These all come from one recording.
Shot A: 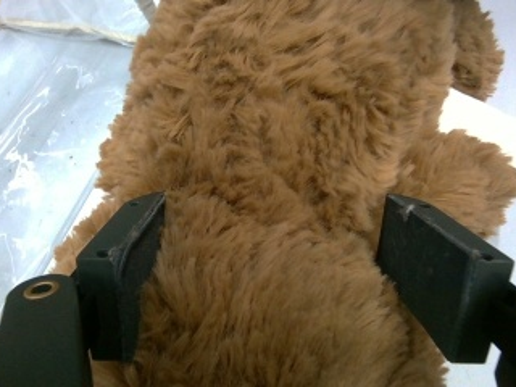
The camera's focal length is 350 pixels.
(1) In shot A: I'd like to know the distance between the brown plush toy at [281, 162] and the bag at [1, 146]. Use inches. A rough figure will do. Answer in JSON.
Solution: {"answer_in": 10}
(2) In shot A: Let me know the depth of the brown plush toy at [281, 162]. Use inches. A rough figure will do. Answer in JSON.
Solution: {"answer_in": 4}
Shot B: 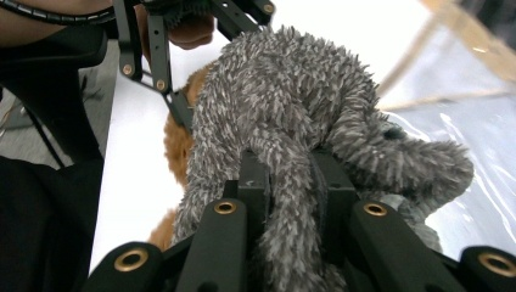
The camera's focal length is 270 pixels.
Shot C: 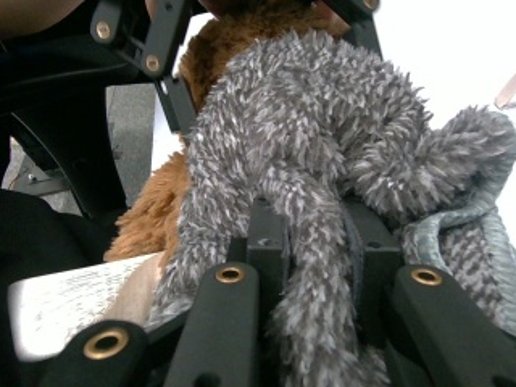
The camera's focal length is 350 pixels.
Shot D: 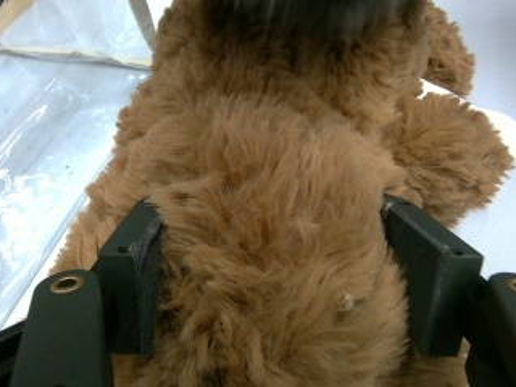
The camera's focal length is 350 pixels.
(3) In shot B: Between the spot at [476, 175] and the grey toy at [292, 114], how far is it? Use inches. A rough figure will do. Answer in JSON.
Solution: {"answer_in": 11}
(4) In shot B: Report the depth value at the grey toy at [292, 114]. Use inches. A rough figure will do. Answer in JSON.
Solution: {"answer_in": 4}
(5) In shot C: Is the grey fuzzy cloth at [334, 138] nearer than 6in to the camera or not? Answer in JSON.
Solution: {"answer": true}
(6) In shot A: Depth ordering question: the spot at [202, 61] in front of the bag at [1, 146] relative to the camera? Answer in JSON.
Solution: {"answer": true}
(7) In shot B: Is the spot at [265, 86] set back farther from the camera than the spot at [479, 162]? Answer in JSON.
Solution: {"answer": false}
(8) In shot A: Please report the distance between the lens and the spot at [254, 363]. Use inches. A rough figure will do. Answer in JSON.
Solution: {"answer_in": 3}
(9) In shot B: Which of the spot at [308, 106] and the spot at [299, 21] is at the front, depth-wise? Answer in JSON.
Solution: {"answer": "spot at [308, 106]"}
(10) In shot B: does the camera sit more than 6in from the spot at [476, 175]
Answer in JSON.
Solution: {"answer": true}
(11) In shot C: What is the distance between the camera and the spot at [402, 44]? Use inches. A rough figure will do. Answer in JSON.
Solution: {"answer_in": 14}
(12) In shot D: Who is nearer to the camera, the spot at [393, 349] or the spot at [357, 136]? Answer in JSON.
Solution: {"answer": "spot at [393, 349]"}
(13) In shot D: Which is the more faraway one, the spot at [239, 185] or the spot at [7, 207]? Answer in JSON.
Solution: {"answer": "spot at [7, 207]"}
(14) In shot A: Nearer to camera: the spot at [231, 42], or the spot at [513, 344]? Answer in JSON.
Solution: {"answer": "spot at [513, 344]"}
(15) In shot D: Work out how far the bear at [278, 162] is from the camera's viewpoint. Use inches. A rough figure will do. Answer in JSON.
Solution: {"answer_in": 4}
